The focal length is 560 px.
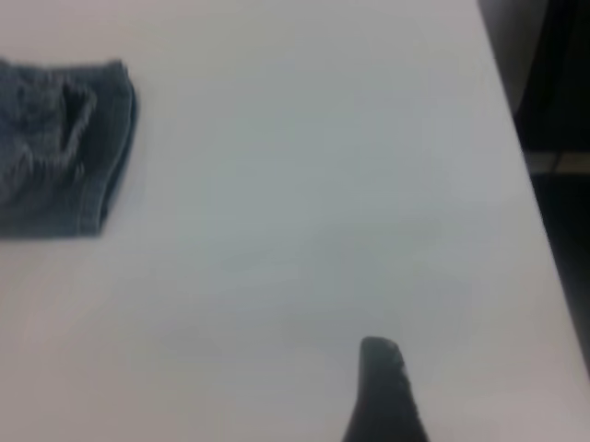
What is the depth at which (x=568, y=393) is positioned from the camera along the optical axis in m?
0.387

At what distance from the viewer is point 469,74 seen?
553 millimetres

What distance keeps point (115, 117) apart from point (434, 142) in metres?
0.313

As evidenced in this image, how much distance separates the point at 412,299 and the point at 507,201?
0.123m

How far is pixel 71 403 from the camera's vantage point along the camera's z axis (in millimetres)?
421

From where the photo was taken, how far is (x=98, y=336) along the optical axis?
44.8 cm

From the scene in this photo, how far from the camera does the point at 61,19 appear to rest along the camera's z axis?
66.1 centimetres

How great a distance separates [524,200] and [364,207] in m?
0.132

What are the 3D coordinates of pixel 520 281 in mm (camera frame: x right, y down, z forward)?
(177, 43, 434)

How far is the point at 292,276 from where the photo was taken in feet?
1.502

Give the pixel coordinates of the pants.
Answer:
(56, 146)

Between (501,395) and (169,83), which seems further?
(169,83)

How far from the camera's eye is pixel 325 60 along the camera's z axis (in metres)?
0.585

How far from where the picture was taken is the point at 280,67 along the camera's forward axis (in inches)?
23.06

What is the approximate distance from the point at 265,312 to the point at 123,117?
26.2 cm

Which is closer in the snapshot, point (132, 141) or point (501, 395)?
point (501, 395)

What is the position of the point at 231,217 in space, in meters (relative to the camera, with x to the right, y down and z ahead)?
(-0.051, -0.007, 0.495)
